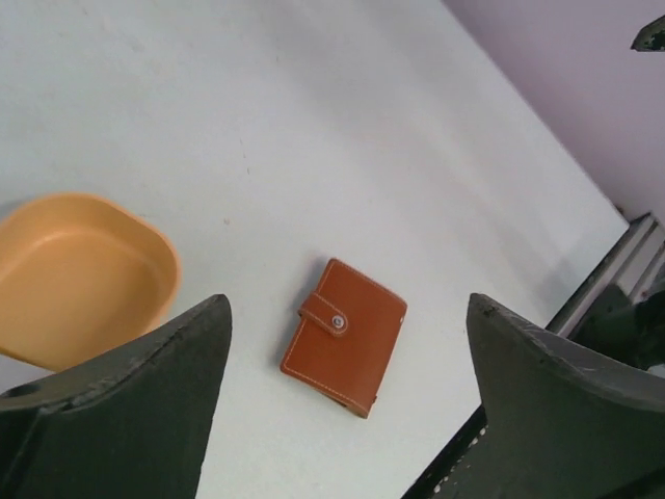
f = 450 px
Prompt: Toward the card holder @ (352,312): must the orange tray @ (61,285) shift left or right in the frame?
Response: right

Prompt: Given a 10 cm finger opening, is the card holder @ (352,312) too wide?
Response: Nope.

